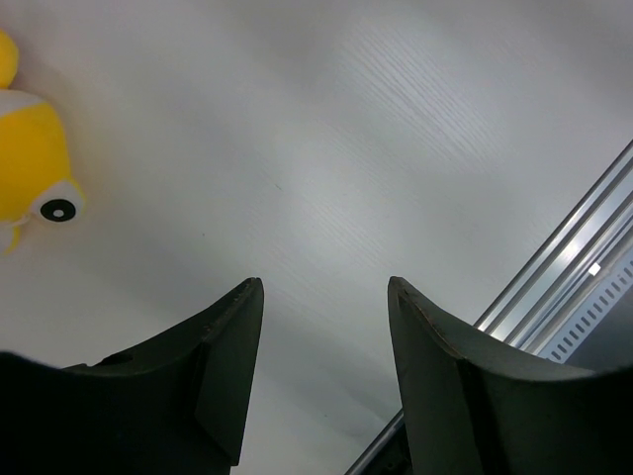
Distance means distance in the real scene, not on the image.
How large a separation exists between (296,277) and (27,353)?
0.270m

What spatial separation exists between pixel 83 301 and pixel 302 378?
23.4 centimetres

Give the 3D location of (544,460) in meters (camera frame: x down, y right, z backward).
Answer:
(0.028, 0.029, -0.049)

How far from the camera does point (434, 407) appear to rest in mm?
88

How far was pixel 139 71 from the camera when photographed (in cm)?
33.4

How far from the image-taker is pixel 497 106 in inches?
15.55

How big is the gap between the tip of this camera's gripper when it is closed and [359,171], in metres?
0.254

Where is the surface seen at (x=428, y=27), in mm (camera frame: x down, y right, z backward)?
(-202, 103, -367)

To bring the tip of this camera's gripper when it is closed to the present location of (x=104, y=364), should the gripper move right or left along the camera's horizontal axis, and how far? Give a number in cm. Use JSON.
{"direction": "left", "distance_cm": 4.2}

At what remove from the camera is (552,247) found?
0.440 m

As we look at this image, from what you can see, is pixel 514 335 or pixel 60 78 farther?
pixel 514 335

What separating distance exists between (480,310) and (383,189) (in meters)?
0.185

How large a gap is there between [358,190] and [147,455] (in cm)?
34.4

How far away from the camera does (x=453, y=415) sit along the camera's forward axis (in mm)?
75

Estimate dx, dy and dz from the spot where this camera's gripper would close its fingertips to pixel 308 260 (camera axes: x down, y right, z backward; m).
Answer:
(0.004, -0.015, -0.247)

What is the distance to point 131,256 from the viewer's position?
0.367m

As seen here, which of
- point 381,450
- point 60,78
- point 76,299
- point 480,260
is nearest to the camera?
point 60,78

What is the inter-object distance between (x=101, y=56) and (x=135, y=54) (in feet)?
0.093

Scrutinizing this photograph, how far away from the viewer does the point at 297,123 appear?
0.366 m

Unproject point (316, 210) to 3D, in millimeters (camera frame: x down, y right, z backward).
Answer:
(-28, -6, -387)

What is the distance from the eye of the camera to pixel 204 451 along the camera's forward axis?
82 mm

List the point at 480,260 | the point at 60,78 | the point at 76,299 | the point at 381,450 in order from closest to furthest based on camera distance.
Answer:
the point at 60,78 → the point at 76,299 → the point at 480,260 → the point at 381,450

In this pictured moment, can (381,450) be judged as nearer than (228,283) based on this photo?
No

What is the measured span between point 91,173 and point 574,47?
492 millimetres

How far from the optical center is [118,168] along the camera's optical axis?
1.142ft

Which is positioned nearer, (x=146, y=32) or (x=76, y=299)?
(x=146, y=32)

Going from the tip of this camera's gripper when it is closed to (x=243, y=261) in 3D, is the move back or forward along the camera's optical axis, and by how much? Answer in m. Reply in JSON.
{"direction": "forward", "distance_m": 0.237}
